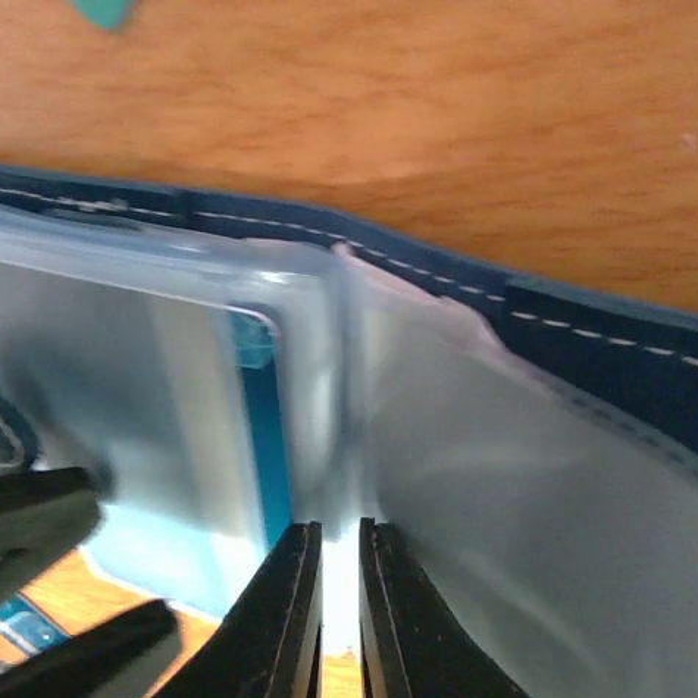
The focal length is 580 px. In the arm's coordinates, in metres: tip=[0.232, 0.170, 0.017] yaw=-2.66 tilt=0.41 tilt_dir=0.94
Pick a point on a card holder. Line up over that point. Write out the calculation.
Card holder: pixel (565, 447)
Spot straight below the gripper: (344, 544)
Offset right in the image ≈ 0.029 m
Offset up in the image ≈ 0.031 m
Image right, in the arm's axes = (cos(yaw), sin(yaw)) = (cos(-2.66), sin(-2.66)) = (-0.886, -0.463)
Image up, in the arm's axes = (-sin(yaw), cos(yaw)) = (0.463, -0.886)
Move = offset right × image right + offset up × image up = 0.029 × (-0.886, -0.463) + 0.031 × (0.463, -0.886) = (-0.011, -0.041) m
Target = tip + move = (0.232, 0.170) + (-0.011, -0.041) = (0.221, 0.129) m
Distance to move = √((-0.011)² + (-0.041)²) = 0.042 m
Lined up before the move (within 0.02 m)? 0.042 ≥ 0.02, so no
